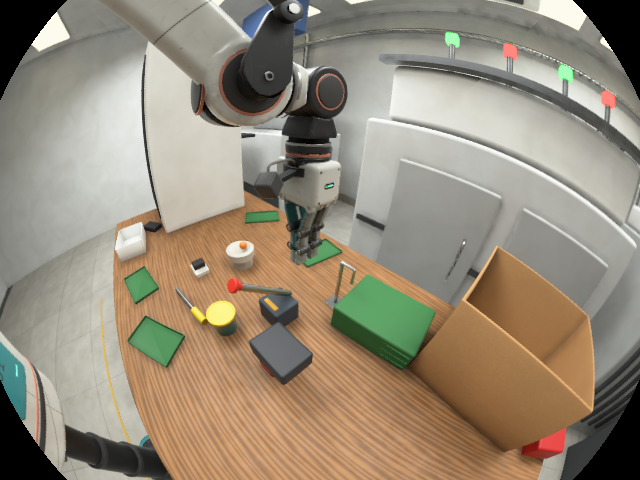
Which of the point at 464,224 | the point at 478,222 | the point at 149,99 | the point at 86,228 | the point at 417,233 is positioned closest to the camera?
the point at 149,99

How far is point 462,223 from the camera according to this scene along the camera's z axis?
3.442 feet

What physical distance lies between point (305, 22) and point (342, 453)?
10.093ft

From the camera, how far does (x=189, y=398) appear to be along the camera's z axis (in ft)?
1.308

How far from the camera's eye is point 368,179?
4.724 feet

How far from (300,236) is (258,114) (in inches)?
7.47

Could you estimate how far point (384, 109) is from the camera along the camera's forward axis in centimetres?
253.0

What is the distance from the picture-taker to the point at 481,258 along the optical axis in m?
1.036

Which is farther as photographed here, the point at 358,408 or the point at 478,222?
the point at 478,222

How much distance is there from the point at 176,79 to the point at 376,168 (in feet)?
4.518

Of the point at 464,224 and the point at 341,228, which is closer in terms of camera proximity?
the point at 464,224

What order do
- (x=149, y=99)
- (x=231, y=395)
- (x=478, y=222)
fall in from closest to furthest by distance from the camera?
1. (x=231, y=395)
2. (x=149, y=99)
3. (x=478, y=222)

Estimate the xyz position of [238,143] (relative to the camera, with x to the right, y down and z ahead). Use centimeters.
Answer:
(-52.4, -62.0, 118.5)

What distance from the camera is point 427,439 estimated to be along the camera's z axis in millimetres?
339

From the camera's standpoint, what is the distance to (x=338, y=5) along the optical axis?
5.478 ft

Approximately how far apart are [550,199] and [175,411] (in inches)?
70.79

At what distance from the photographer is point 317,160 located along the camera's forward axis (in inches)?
10.00

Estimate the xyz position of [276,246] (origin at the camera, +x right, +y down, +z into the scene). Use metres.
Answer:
(-0.225, 0.034, 1.072)

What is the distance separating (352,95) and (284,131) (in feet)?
10.956

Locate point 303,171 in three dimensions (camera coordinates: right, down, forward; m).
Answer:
(-0.021, -0.087, 0.256)

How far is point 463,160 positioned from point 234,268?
1331 millimetres

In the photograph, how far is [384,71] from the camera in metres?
2.239

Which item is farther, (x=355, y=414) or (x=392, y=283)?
(x=392, y=283)
